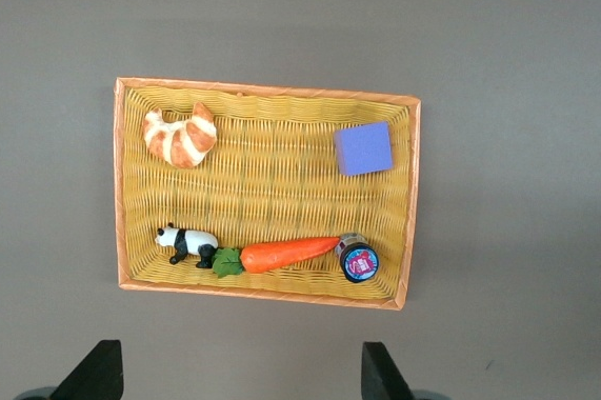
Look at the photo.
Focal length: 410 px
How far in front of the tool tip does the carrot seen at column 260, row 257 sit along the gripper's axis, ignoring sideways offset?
I'd say 41.4 cm.

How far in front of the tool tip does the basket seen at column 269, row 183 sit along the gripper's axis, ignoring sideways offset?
I'd say 43.8 cm.

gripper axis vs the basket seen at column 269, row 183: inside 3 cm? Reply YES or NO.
NO

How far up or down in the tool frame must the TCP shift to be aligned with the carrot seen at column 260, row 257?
You'd move 3.9 cm down.

